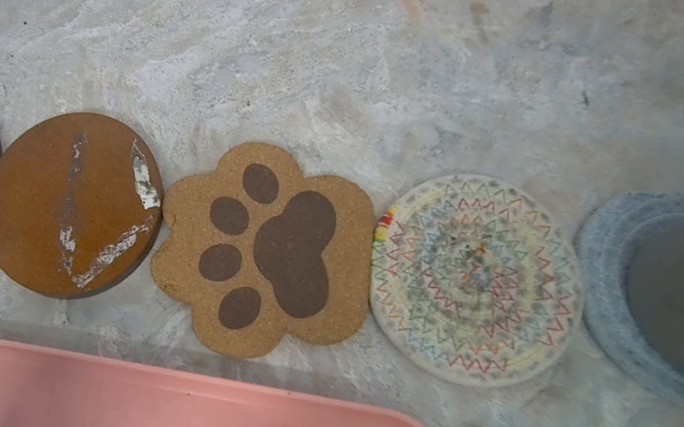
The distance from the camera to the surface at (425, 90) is 12.6 in.
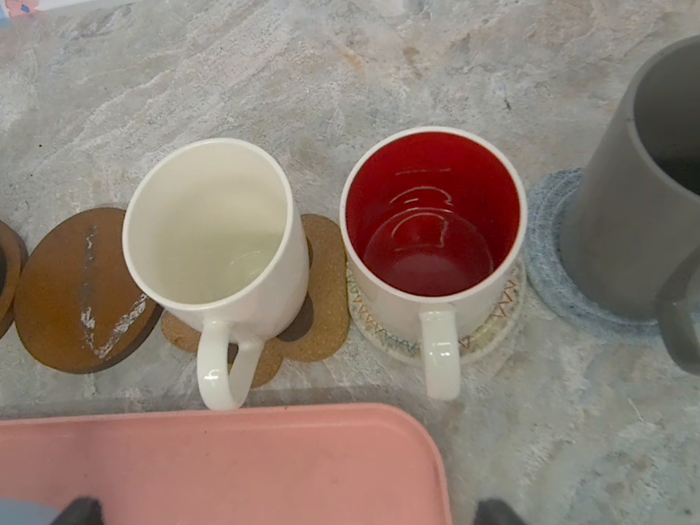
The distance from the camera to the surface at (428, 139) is 10.7 in.
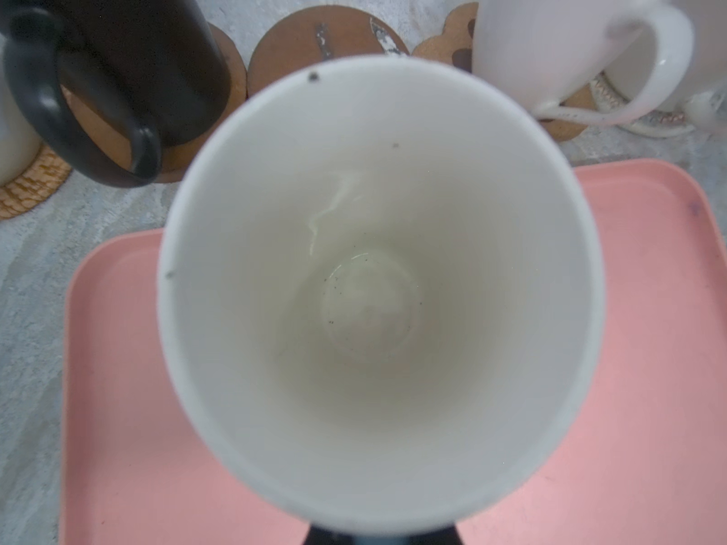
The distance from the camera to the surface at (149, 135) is 6.6 in.
